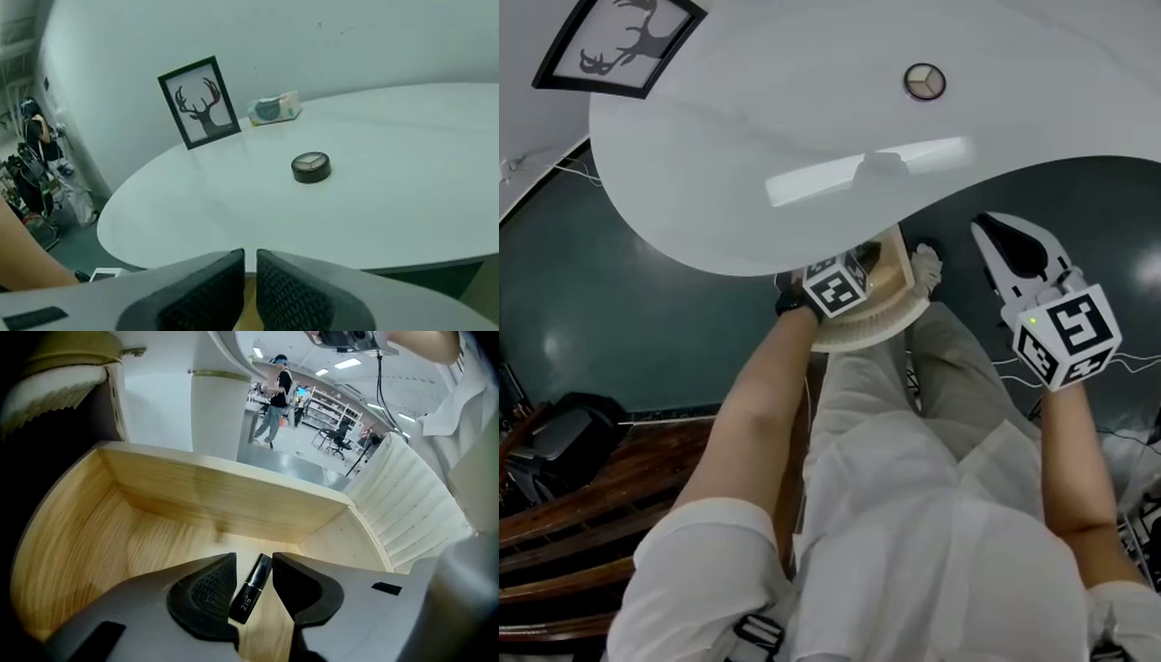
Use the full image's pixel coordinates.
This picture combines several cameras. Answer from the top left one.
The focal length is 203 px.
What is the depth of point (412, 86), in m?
0.449
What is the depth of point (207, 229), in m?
0.225
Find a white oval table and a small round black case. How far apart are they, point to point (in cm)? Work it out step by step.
White oval table: pixel (429, 178), depth ~ 17.4 cm
Small round black case: pixel (310, 167), depth ~ 24.1 cm
Gap in the image plane ~ 11.5 cm
Depth gap = 24.1 - 17.4 = 6.7 cm
Straight-line distance = sqrt(gap in the image plane**2 + depth gap**2) = sqrt(11.5**2 + 6.7**2) = 13.3 cm
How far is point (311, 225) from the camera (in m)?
0.183
